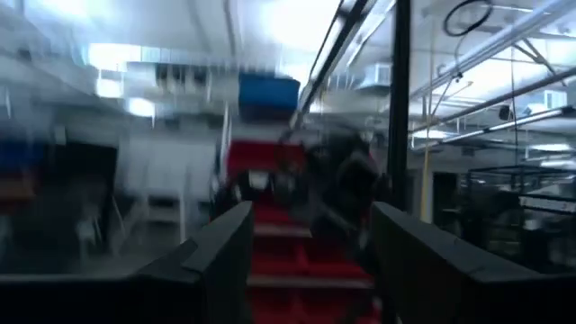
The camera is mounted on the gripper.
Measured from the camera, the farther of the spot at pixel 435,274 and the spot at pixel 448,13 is the spot at pixel 448,13.
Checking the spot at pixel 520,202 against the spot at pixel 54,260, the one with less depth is the spot at pixel 54,260.
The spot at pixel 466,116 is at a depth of 3.58 m.
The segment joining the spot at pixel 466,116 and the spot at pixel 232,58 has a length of 2.93 m.
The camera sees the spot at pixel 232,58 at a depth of 3.36 m.
